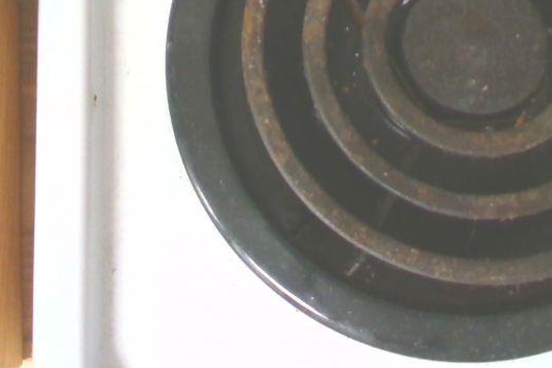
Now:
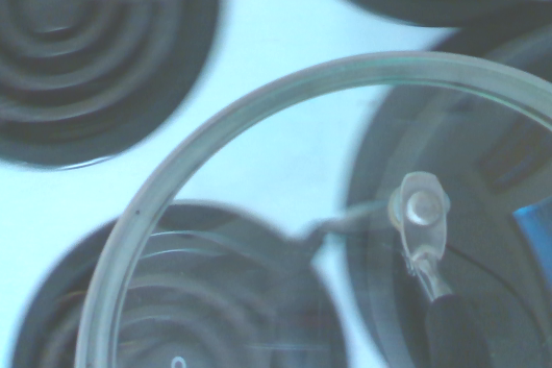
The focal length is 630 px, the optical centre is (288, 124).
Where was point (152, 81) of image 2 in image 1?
out of view
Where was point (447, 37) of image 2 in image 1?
out of view
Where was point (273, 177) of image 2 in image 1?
out of view
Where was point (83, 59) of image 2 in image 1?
out of view
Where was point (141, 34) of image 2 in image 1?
out of view
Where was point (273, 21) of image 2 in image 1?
out of view
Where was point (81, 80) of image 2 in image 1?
out of view
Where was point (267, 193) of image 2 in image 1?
out of view
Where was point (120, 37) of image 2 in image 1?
out of view
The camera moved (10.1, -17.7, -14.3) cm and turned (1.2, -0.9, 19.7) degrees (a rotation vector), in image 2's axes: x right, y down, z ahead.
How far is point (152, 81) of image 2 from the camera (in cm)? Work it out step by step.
Same point in image 1: out of view, so can't triangulate
Depth ≈ 35.1 cm
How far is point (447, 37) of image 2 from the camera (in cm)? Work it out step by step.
Same point in image 1: out of view, so can't triangulate
Depth ≈ 34.5 cm
